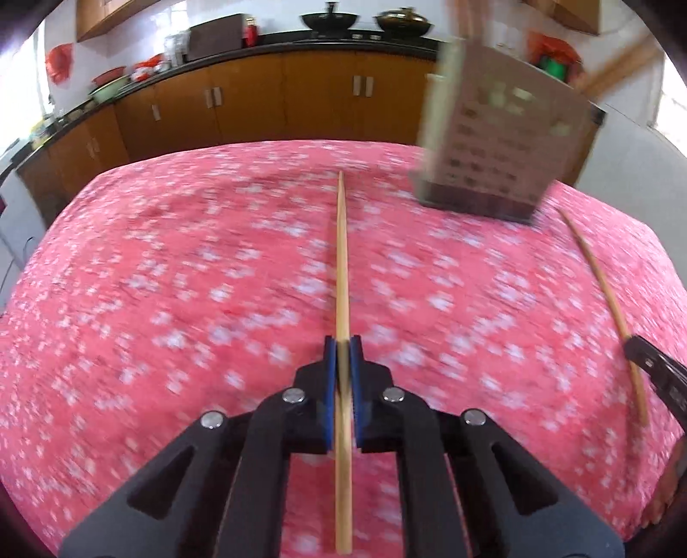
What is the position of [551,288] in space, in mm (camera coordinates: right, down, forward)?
(163, 6, 157)

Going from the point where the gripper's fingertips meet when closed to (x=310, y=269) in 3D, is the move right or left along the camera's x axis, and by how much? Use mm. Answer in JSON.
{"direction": "left", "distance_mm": 19}

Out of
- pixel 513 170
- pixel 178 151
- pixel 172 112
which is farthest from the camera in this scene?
pixel 178 151

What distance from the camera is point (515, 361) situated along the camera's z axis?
0.402ft

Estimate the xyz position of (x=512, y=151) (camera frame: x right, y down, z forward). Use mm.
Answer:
(133, -100, 156)

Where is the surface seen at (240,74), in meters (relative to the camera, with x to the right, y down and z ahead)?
(-0.494, -1.000, 0.925)

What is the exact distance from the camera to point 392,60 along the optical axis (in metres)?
0.884

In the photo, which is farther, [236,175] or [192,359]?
[236,175]

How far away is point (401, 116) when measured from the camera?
111.6 centimetres

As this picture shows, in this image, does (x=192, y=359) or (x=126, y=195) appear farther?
(x=126, y=195)

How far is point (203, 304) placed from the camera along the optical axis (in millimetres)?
141

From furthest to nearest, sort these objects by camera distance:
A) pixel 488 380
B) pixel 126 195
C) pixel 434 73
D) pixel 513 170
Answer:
pixel 434 73
pixel 126 195
pixel 513 170
pixel 488 380

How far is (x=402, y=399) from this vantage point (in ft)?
0.238

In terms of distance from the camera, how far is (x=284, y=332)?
133mm

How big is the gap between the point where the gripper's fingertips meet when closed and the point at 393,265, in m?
0.064

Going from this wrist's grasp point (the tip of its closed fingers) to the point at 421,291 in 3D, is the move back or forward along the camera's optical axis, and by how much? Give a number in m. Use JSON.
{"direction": "forward", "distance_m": 0.022}

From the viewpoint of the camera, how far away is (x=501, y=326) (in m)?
0.137

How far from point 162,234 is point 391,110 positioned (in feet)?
4.200

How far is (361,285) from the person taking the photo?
154 mm

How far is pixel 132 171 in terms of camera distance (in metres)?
0.259

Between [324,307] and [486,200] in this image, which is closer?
[324,307]

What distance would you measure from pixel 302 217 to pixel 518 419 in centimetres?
19.3

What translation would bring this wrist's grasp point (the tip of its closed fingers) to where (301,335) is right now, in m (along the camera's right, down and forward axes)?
(-0.021, -0.006, 0.002)

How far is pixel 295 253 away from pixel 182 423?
12.1 centimetres

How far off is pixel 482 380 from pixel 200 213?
9.25 inches

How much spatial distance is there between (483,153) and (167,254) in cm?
25.0

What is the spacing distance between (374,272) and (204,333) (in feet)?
0.348
